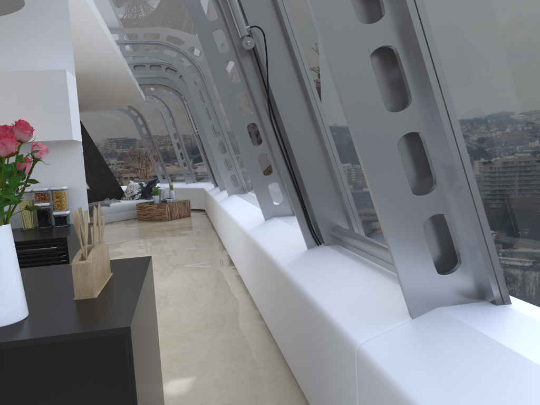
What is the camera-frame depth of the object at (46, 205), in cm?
369.7
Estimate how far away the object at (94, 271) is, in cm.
174.0
